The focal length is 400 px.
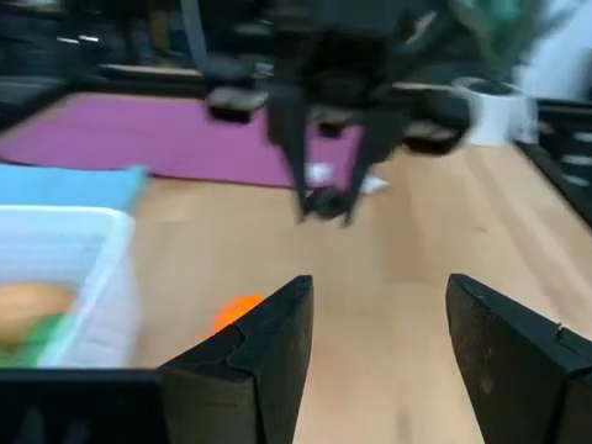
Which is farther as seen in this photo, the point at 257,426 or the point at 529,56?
the point at 529,56

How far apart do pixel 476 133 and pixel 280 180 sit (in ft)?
1.027

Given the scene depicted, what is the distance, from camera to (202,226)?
0.396 metres

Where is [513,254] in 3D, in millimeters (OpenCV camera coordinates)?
(209, 31, 363)

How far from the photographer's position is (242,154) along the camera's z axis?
1.707ft

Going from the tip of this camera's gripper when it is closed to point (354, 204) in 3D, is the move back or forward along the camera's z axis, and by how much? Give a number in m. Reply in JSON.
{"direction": "forward", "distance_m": 0.150}

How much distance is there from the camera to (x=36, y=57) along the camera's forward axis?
3.328m

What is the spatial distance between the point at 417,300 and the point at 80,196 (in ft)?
1.150

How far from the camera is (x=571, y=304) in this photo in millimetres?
309

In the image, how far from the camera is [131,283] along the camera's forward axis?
10.51 inches

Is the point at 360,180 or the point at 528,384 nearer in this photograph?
the point at 528,384

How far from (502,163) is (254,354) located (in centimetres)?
56.1

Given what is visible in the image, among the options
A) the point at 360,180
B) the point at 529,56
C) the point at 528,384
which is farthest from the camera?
the point at 529,56

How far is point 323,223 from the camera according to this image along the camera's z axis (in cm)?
40.1

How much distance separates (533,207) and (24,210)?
471mm

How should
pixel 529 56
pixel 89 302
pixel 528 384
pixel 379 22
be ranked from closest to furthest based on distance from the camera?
pixel 528 384 < pixel 89 302 < pixel 379 22 < pixel 529 56

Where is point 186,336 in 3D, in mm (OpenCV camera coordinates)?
(-75, 79, 285)

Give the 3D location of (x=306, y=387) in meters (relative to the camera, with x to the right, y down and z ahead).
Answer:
(0.007, 0.104, 0.250)

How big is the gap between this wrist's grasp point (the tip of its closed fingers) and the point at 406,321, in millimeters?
205

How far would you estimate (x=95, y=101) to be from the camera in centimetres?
66.8

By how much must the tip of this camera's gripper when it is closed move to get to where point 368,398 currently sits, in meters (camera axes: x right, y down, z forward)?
(0.024, 0.090, 0.136)

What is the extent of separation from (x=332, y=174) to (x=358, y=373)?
27.1 cm

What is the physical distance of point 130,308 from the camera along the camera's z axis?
262mm

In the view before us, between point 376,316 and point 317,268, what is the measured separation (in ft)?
0.230

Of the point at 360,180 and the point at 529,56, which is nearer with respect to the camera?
the point at 360,180

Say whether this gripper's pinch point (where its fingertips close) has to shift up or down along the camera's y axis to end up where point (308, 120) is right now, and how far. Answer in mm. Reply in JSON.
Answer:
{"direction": "up", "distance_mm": 87}

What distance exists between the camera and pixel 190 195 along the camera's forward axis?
44.4 centimetres
